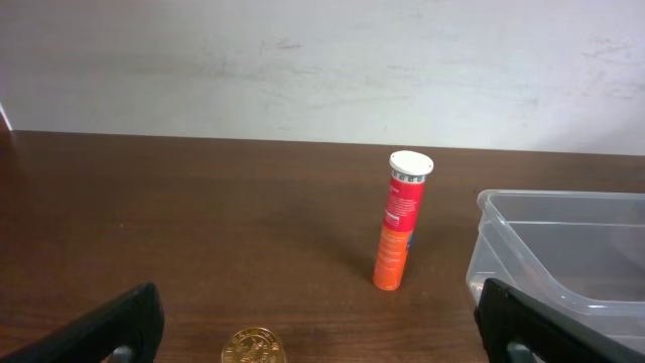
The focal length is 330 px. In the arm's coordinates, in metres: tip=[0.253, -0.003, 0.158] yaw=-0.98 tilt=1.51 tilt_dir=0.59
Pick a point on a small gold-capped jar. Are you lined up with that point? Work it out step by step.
Small gold-capped jar: pixel (254, 347)
Spot straight below the gripper: below the image
Gap right in the image ≈ -0.036 m
Gap up in the image ≈ 0.061 m
Image right, in the arm's axes = (cos(yaw), sin(yaw)) = (cos(-0.98), sin(-0.98)) = (0.557, -0.830)
Image up, in the arm's axes = (-sin(yaw), cos(yaw)) = (0.830, 0.557)
Move = gap right × image right + gap up × image up = -0.036 × (0.557, -0.830) + 0.061 × (0.830, 0.557) = (0.031, 0.064) m
Goal = tip + move = (0.253, -0.003) + (0.031, 0.064) = (0.284, 0.061) m
Distance to move = √(0.031² + 0.064²) = 0.071 m
Lined up (within 0.02 m)? 0.071 ≥ 0.02, so no
